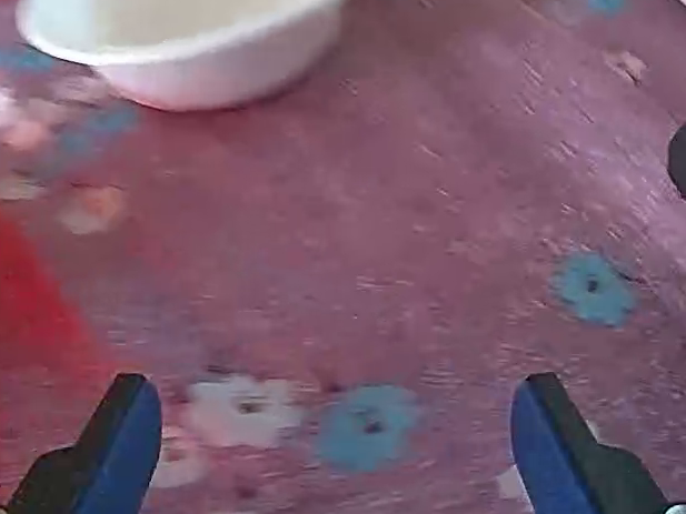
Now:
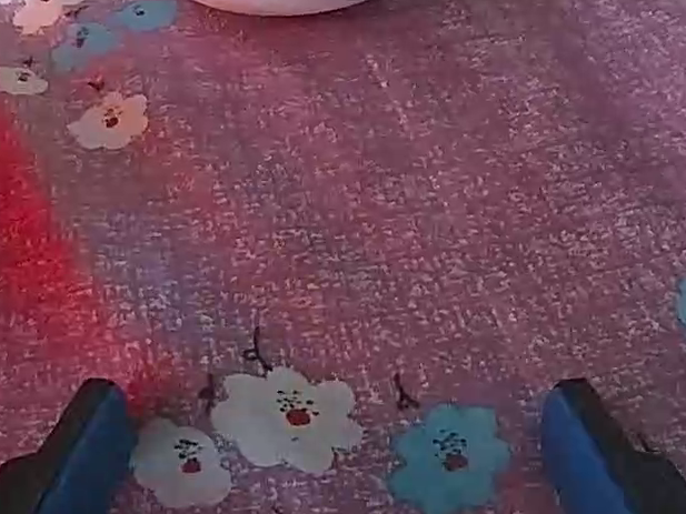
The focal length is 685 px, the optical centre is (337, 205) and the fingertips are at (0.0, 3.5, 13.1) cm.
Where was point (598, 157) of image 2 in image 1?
[483, 176]
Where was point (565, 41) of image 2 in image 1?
[452, 85]
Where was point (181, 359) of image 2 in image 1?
[161, 377]
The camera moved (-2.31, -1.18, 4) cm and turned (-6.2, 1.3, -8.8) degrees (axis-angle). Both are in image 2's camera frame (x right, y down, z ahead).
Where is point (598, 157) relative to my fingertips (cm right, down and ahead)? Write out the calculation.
Same point in image 1: (483, 176)
Lens distortion: too large to triangulate
Estimated depth ≈ 16.1 cm
Right of the camera ≈ 6.5 cm
Down from the camera ≈ -1.2 cm
Offset = (right, down, depth) − fingertips = (6.5, -1.2, 16.1) − (0.0, 3.5, 13.1) = (6.5, -4.7, 3.0) cm
Between the fingers? no
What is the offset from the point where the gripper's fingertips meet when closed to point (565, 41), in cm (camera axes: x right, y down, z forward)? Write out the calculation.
Same point in image 1: (452, 85)
Lens distortion: too large to triangulate
Estimated depth ≈ 18.6 cm
Right of the camera ≈ 6.6 cm
Down from the camera ≈ -4.7 cm
Offset = (right, down, depth) − fingertips = (6.6, -4.7, 18.6) − (0.0, 3.5, 13.1) = (6.6, -8.2, 5.5) cm
Between the fingers? no
